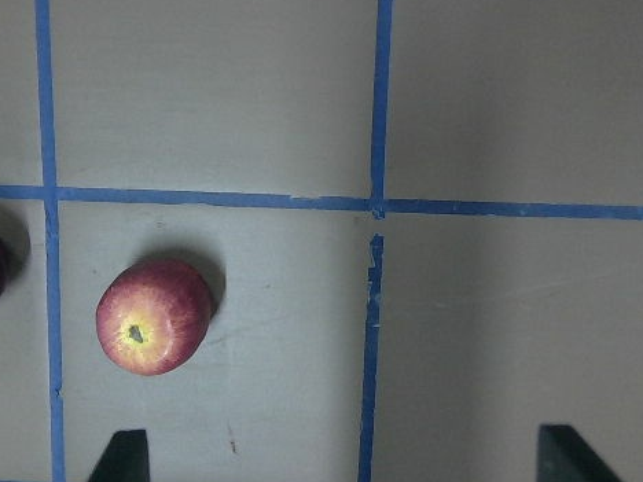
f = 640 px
As seen in the frame, on which horizontal side of the red apple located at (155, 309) are the fingertips?
right

Does moving the gripper forward 10 centimetres result in the fingertips passing the red apple? Return a boolean.
false

